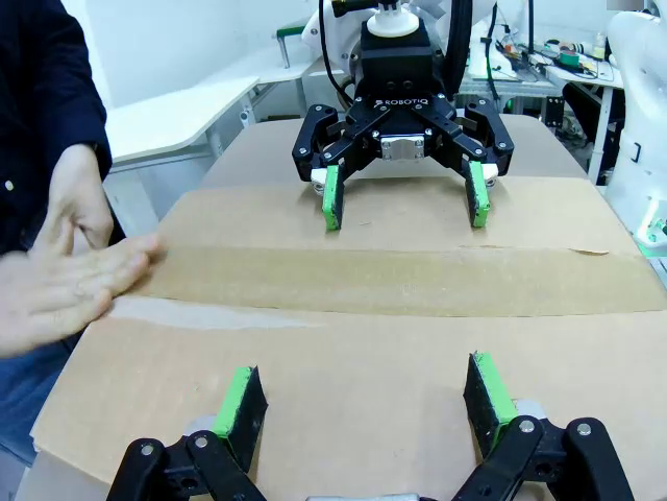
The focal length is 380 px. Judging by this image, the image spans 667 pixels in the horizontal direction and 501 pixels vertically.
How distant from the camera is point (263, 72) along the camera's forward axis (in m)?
1.654

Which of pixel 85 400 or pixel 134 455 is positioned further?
pixel 85 400

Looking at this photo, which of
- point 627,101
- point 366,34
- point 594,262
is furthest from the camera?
point 627,101

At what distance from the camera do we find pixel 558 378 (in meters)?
0.130

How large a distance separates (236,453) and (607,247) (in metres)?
0.233

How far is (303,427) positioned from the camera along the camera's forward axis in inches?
5.18

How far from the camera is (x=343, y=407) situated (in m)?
0.137

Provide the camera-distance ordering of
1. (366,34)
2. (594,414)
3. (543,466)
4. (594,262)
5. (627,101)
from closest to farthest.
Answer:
(543,466) < (594,414) < (594,262) < (366,34) < (627,101)

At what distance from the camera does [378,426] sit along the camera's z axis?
5.07 inches

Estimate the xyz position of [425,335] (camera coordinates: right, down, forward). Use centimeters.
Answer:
(4.0, 3.5, 16.0)

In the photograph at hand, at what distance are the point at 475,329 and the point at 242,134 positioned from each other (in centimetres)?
66.5

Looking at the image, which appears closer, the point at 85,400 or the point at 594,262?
the point at 85,400

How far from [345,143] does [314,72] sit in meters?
1.425

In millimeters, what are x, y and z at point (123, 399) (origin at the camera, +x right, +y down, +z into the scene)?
(-96, 66, 147)

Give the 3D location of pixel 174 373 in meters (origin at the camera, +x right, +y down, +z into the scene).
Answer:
(-0.073, 0.053, 0.157)

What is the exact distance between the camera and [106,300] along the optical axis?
213 millimetres

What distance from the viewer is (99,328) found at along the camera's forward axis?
0.205 metres

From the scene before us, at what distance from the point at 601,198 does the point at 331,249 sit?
209 mm

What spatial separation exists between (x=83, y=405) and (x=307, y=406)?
111mm

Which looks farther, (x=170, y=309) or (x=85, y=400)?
(x=170, y=309)

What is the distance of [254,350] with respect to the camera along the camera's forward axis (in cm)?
16.4

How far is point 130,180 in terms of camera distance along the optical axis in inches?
54.21

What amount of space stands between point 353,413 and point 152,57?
6.586ft
